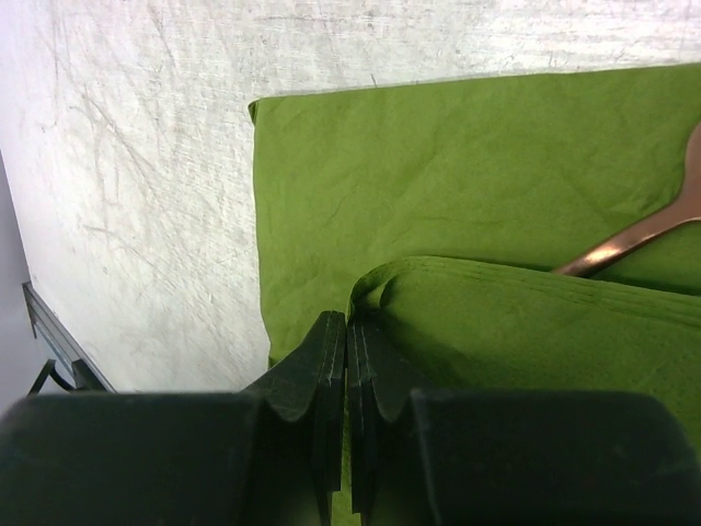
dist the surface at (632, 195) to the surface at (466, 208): 3.8 cm
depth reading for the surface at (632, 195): 8.8 cm
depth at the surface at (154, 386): 32.8 cm
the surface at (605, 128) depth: 8.9 cm
